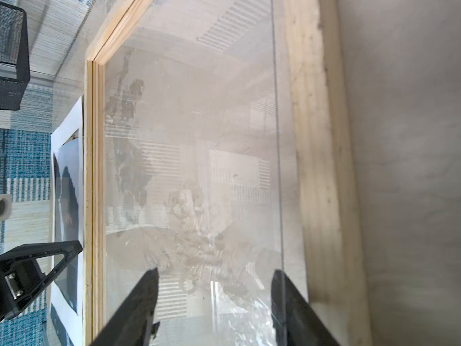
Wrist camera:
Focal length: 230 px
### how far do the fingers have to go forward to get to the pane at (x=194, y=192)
Roughly 7.7 cm ahead of the tips.

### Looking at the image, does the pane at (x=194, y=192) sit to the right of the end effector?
No

